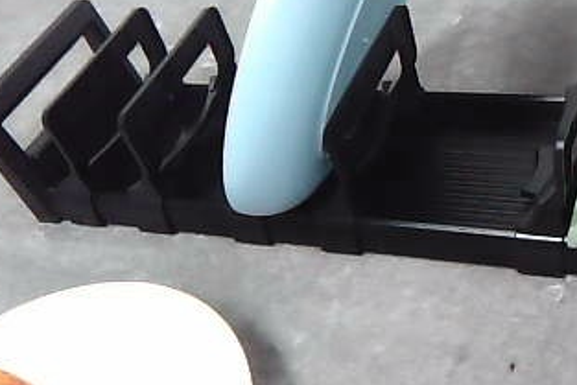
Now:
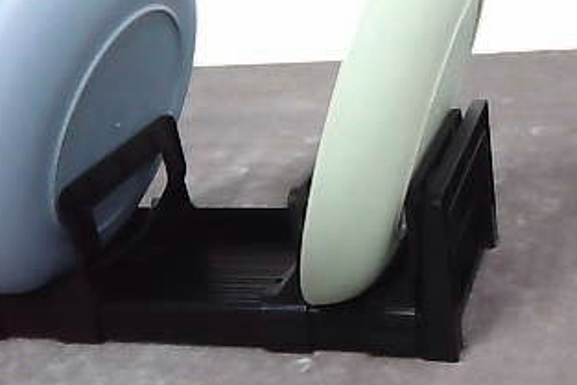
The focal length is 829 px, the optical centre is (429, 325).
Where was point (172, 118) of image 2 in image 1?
[405, 6]
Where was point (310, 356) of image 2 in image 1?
[562, 281]
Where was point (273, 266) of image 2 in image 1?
[511, 163]
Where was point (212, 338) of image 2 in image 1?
[466, 256]
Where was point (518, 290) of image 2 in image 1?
out of view
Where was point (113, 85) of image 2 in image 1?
[367, 15]
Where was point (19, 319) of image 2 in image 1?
[284, 230]
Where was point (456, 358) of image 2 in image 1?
out of view
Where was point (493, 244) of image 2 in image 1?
out of view
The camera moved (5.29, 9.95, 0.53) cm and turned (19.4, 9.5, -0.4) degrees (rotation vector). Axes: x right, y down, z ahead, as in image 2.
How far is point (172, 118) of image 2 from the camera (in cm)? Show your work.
In image 1: (405, 6)
Lens distortion: small
With the camera's turn undone = (405, 6) rotated by (-19.4, -9.5, 0.4) degrees = (272, 298)
Disparity in y = 298 − 118 = 180 px
Pixels from centre = 298 − 325 = -27 px
Depth = (focal length × move down − pixels from centre × move ahead) / disparity = (829 × 9.95 − (-27) × 0.53) / 180 = (8248.55 − (-14.31)) / 180 = 8262.86 / 180 = 45.9 cm
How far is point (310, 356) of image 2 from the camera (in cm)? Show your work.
In image 1: (562, 281)
Lens distortion: small
With the camera's turn undone = (562, 281) rotated by (-19.4, -9.5, 0.4) degrees = (424, 568)
Disparity in y = 568 − 356 = 212 px
Pixels from centre = 568 − 325 = 243 px
Depth = (focal length × move down − pixels from centre × move ahead) / disparity = (829 × 9.95 − 243 × 0.53) / 212 = (8248.55 − 128.79) / 212 = 8119.76 / 212 = 38.3 cm
